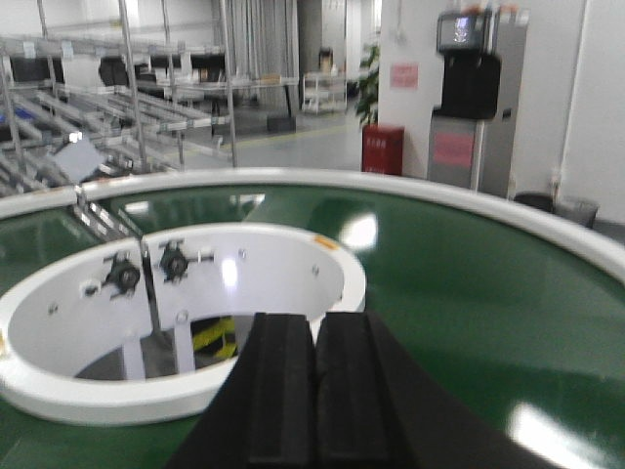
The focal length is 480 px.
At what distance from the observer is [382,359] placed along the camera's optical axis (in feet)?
0.32

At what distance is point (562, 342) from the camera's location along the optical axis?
751 millimetres

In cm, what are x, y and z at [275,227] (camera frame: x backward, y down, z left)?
(-114.8, 2.1, 8.5)

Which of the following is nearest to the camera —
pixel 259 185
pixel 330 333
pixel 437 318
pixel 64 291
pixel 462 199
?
pixel 330 333

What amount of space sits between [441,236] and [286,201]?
0.48m

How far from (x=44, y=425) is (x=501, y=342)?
2.124 ft

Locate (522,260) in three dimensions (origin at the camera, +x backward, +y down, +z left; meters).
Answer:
(-1.028, 0.089, -0.449)

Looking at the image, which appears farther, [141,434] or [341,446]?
[141,434]

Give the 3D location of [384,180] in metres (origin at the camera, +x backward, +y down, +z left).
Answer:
(-1.531, -0.121, -0.231)

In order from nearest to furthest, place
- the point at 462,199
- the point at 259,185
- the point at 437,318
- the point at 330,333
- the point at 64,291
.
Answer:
the point at 330,333 → the point at 437,318 → the point at 64,291 → the point at 462,199 → the point at 259,185

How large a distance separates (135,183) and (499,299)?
1142 millimetres

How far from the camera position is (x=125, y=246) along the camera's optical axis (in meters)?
1.03

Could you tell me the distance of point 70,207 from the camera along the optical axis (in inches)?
55.49

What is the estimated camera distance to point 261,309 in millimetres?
1153

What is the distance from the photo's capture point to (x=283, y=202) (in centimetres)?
142.5

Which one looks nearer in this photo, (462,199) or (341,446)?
(341,446)

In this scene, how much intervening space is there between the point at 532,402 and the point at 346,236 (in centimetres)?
60.7

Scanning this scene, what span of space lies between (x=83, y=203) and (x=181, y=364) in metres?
0.59

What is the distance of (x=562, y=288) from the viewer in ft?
2.98

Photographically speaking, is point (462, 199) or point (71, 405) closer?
point (71, 405)

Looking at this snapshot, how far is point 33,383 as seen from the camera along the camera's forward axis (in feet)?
2.02

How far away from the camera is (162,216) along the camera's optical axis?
1329 mm

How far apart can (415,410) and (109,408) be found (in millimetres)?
600
